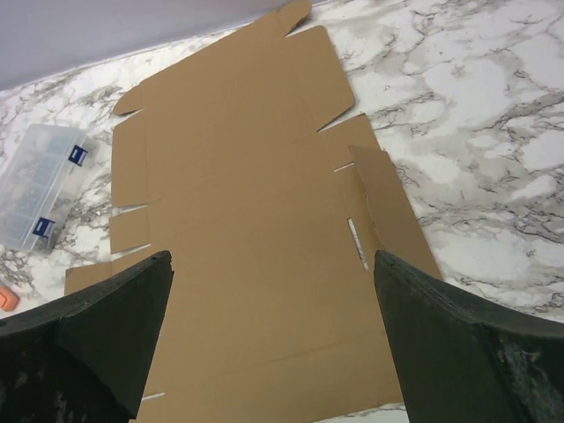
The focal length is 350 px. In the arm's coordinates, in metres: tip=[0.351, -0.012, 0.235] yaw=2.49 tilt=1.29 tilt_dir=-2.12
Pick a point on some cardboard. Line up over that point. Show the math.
Cardboard: pixel (249, 189)
Going straight down, the gripper lands at: (356, 316)
Offset right in the image ≈ -0.118 m
Offset up in the image ≈ 0.158 m
Image right, in the arm's axes = (cos(yaw), sin(yaw)) = (cos(2.49), sin(2.49)) = (-0.795, 0.606)
Image up, in the arm's axes = (-sin(yaw), cos(yaw)) = (-0.606, -0.795)
Move = offset right × image right + offset up × image up = -0.118 × (-0.795, 0.606) + 0.158 × (-0.606, -0.795) = (-0.002, -0.197) m
New position = tip + move = (0.351, -0.012) + (-0.002, -0.197) = (0.349, -0.209) m
Distance to move = √((-0.002)² + (-0.197)²) = 0.197 m
Lined up already (within 0.02 m)? 0.197 ≥ 0.02, so no
